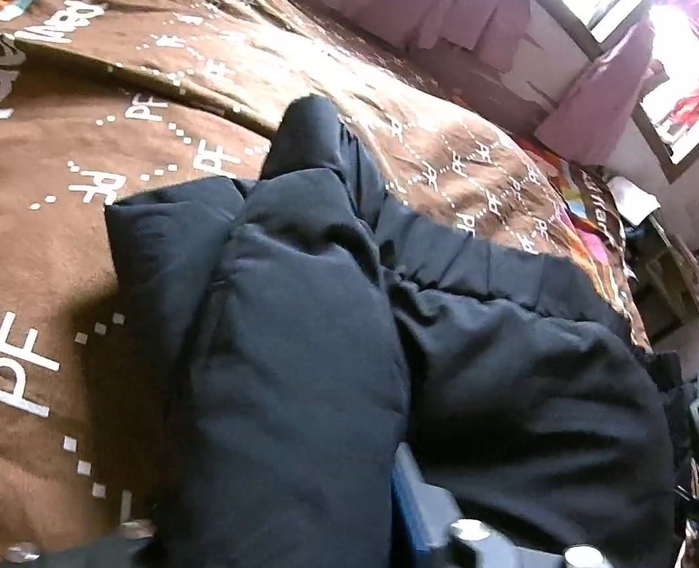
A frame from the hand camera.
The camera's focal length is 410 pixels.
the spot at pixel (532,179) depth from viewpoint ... 0.56 meters
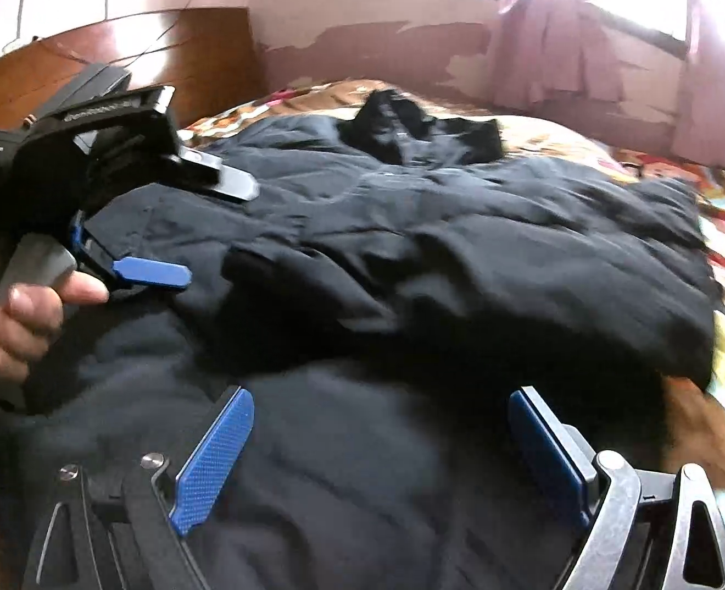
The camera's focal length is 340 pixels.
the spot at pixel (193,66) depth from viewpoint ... 0.88 meters
